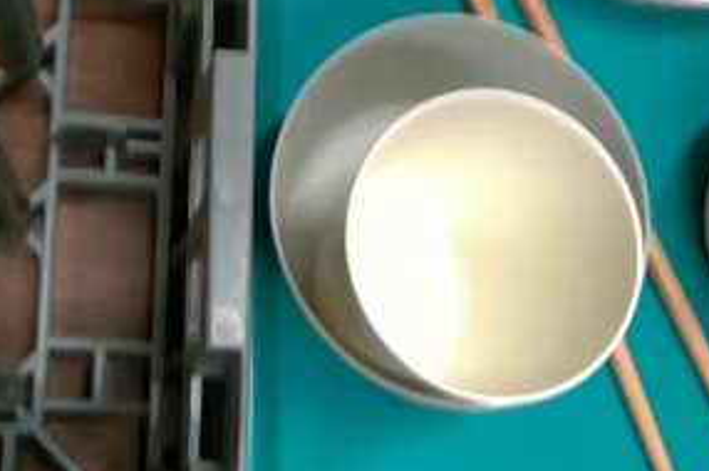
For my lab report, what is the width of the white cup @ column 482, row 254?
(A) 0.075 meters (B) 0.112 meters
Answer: A
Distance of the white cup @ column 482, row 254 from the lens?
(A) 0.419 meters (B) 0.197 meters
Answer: B
